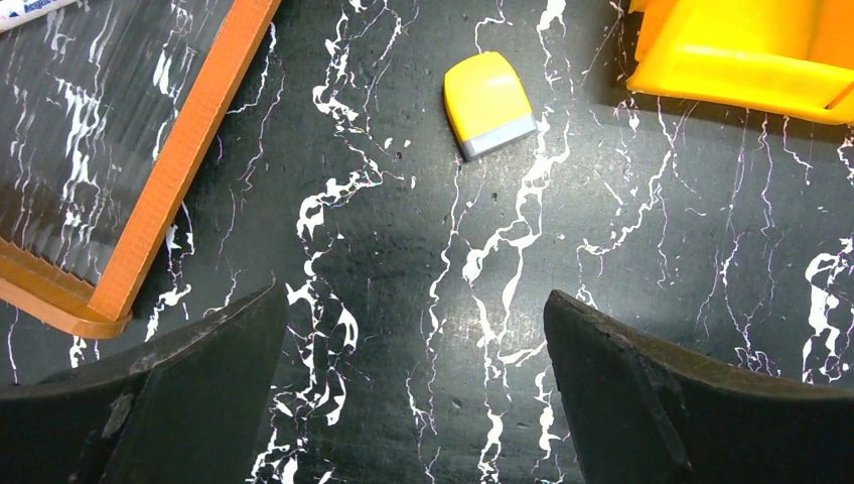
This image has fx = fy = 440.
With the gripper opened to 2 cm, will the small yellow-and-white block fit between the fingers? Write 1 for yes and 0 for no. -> 0
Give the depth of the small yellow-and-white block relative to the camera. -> 24.4 cm
